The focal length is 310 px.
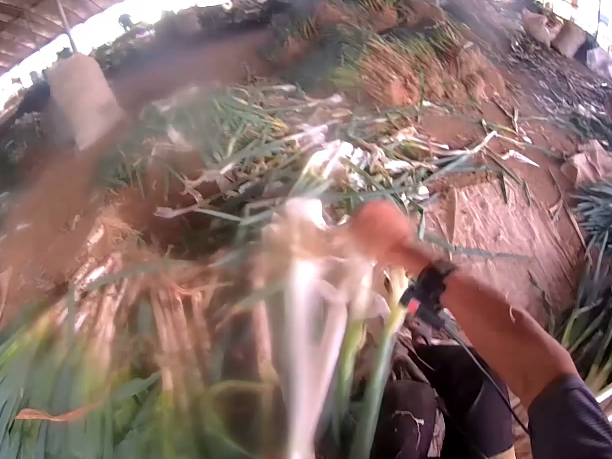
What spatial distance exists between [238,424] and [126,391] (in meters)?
0.232

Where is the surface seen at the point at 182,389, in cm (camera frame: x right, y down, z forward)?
(-23.2, 31.2, 50.5)

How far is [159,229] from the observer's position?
130.0 centimetres

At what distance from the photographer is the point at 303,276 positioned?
34.8cm

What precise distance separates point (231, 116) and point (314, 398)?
5.343ft

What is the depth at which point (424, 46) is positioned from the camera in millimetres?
1798

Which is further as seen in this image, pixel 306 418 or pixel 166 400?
pixel 166 400

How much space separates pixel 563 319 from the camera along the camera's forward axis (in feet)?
2.393

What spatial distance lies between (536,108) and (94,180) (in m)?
2.977

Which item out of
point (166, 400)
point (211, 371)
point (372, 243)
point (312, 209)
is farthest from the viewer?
point (312, 209)

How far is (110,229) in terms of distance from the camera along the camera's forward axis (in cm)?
67.3

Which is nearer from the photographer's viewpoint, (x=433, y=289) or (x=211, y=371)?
(x=433, y=289)

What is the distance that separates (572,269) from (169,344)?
1.327 m

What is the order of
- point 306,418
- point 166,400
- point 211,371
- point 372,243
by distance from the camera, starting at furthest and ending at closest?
point 211,371 → point 166,400 → point 372,243 → point 306,418

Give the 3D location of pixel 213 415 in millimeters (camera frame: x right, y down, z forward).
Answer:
(-164, 349, 483)

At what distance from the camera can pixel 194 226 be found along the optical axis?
125.0cm

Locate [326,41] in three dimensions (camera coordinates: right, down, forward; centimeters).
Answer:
(18.8, -140.6, 201.0)

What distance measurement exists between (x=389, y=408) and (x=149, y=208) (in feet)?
4.682

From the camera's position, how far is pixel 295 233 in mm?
774

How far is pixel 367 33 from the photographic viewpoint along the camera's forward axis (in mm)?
1780

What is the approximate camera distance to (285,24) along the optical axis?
7.519 feet

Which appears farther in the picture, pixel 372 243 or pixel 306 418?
pixel 372 243

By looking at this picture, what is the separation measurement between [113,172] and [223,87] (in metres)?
0.888
